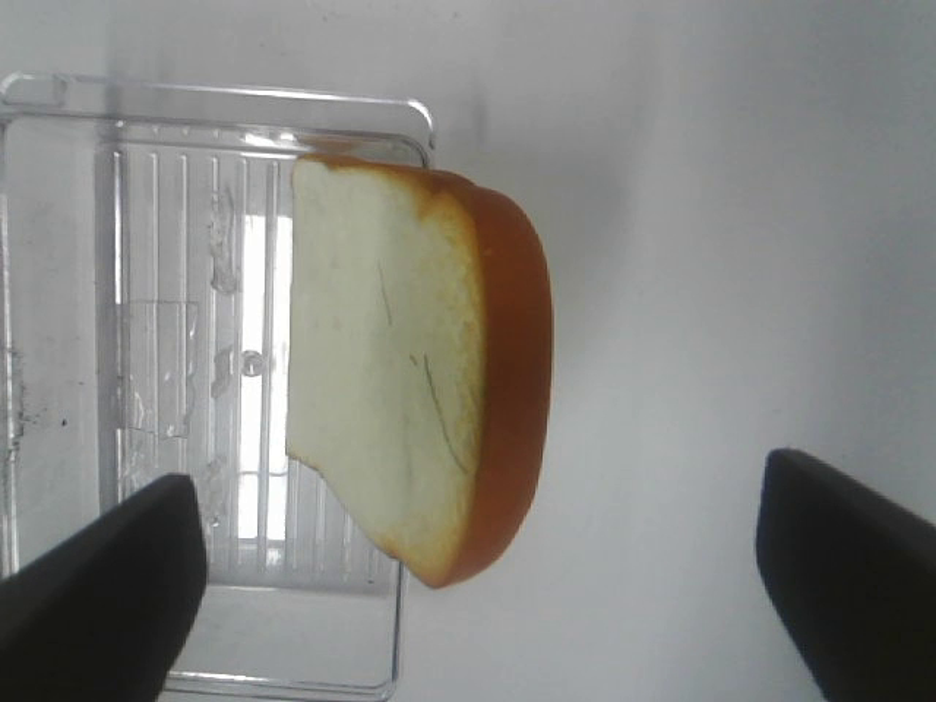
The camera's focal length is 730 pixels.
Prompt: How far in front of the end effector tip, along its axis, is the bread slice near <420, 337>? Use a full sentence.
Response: Ignoring sideways offset, the bread slice near <420, 337> is ahead of the fingertips along the tool axis by 2.5in.

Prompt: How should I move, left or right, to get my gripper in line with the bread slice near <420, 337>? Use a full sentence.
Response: Measured against the claw, the bread slice near <420, 337> lies left.

